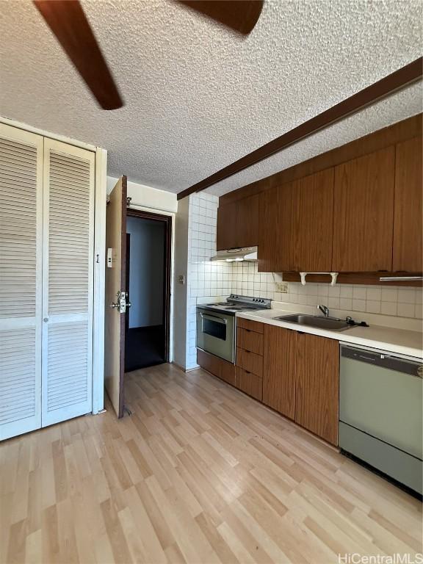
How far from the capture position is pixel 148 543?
1.08 metres

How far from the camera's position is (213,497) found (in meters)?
1.31

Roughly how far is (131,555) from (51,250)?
1.92 metres

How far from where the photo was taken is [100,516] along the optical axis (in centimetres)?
119

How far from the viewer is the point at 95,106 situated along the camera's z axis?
1.52 metres

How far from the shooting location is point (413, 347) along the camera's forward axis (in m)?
1.33

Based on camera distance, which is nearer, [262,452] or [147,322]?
[262,452]

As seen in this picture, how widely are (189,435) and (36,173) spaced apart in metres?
2.36

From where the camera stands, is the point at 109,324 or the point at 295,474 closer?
the point at 295,474

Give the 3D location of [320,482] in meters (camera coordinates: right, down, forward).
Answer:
(0.68, 1.26, 1.43)

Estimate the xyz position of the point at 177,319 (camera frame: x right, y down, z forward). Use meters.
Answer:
(-0.47, 0.51, 3.16)

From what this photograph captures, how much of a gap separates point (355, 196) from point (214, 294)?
2.02 m

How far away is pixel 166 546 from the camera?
1068 millimetres

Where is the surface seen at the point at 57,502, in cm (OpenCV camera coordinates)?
(-85, 121, 126)

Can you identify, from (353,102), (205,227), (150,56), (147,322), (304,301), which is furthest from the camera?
(147,322)

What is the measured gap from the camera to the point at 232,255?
2742 millimetres

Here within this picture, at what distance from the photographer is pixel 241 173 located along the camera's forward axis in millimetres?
2414

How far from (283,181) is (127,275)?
360 centimetres

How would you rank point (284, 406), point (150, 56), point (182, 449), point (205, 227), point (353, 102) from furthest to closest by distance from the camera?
point (205, 227), point (284, 406), point (182, 449), point (353, 102), point (150, 56)

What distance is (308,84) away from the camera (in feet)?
4.25

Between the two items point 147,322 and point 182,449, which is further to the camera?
point 147,322

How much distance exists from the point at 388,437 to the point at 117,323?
212 centimetres

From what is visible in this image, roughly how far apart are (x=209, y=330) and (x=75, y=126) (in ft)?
7.68
